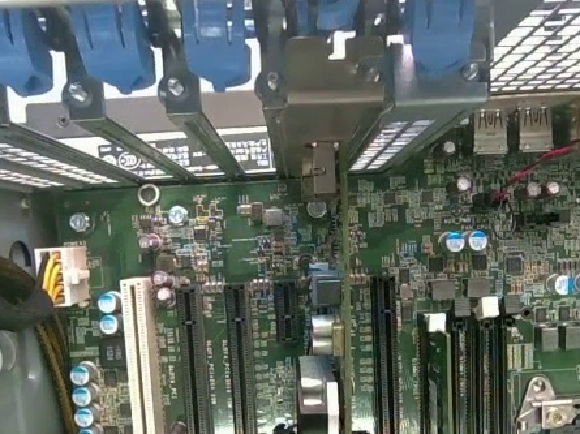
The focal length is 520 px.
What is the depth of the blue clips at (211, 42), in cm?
10.1
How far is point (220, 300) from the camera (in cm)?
21.9
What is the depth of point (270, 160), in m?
0.199
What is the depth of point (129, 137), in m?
0.130
